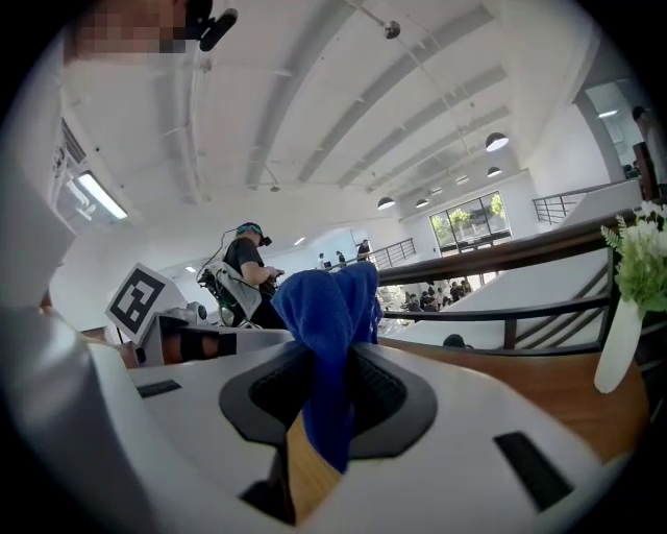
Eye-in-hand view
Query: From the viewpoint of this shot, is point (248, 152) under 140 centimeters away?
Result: nope
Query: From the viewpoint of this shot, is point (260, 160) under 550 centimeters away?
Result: yep
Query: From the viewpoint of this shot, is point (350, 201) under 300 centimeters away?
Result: nope
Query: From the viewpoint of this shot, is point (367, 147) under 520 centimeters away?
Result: yep
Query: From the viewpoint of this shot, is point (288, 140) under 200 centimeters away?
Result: nope
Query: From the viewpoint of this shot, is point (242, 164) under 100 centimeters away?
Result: nope
